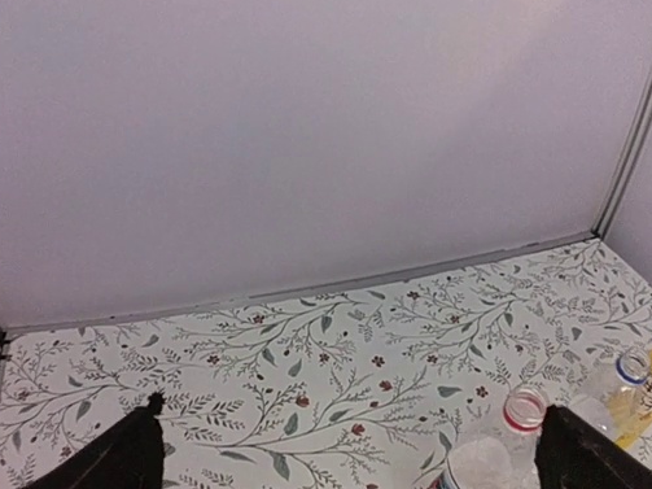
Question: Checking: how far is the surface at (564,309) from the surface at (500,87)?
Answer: 37.7 centimetres.

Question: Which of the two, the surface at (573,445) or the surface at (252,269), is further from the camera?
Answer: The surface at (252,269).

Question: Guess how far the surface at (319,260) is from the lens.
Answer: 66.2 centimetres.

